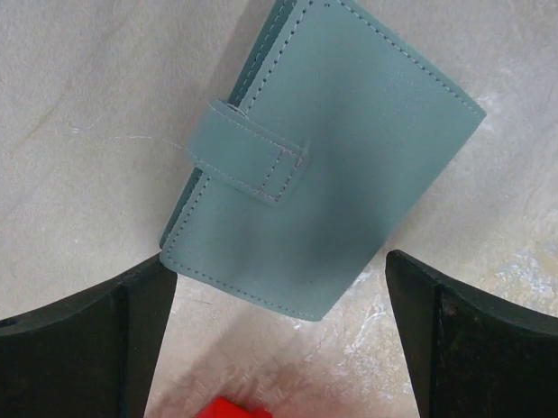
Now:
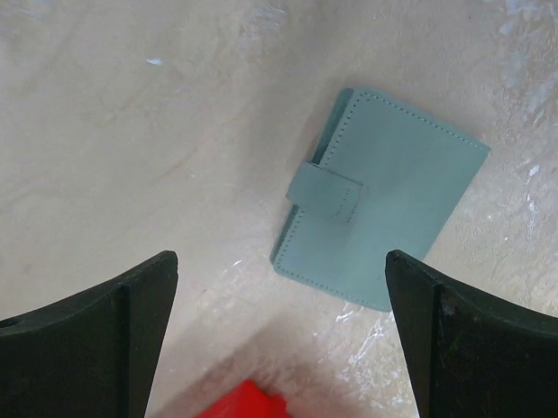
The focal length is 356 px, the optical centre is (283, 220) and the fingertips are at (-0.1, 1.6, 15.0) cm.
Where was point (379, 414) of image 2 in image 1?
[388, 405]
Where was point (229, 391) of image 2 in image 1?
[197, 413]
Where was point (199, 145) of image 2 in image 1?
[72, 78]
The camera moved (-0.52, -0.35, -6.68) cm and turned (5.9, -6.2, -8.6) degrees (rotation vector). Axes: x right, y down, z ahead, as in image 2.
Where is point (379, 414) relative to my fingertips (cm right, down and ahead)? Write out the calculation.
In image 1: (388, 405)
Lens distortion: small
Without the rotation = (388, 405) rotated by (-5.9, 6.2, 8.6) degrees = (405, 481)
Parallax in y = 481 − 414 = 67 px
Pixels from centre = 481 − 220 = 261 px
Depth = (focal length × move down − pixels from centre × move ahead) / parallax = (356 × (-0.35) − 261 × (-6.68)) / 67 = (-124.6 − (-1743.48)) / 67 = 1618.88 / 67 = 24.2 cm
Right of the camera ≈ 6.6 cm
Down from the camera ≈ 13.4 cm
From the fingertips = (right, down, depth) − fingertips = (6.6, 13.4, 24.2) − (-0.1, 1.6, 15.0) = (6.7, 11.8, 9.2) cm
Is that point where the fingertips would close? no
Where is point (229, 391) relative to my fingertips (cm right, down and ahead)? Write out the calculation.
In image 1: (197, 413)
Lens distortion: small
Without the rotation = (197, 413) rotated by (-5.9, 6.2, 8.6) degrees = (201, 444)
Parallax in y = 444 − 391 = 53 px
Pixels from centre = 444 − 220 = 224 px
Depth = (focal length × move down − pixels from centre × move ahead) / parallax = (356 × (-0.35) − 224 × (-6.68)) / 53 = (-124.6 − (-1496.32)) / 53 = 1371.72 / 53 = 25.9 cm
Right of the camera = (x − centre x) × depth / focal length = (229 − 283) × 25.9 / 356 = -3.9 cm
Down from the camera = (y − centre y) × depth / focal length = (391 − 220) × 25.9 / 356 = 12.4 cm
From the fingertips = (right, down, depth) − fingertips = (-3.9, 12.4, 25.9) − (-0.1, 1.6, 15.0) = (-3.8, 10.8, 10.9) cm
Is that point where the fingertips would close? no
